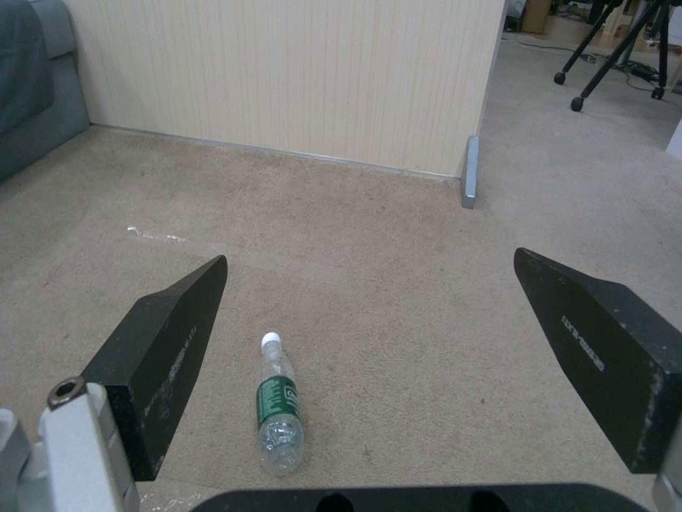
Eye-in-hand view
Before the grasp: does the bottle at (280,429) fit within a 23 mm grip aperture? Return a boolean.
False

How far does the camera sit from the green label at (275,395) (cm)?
~47.5 cm

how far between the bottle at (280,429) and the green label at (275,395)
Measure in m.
~0.038 m

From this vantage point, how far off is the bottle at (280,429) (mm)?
~449 mm

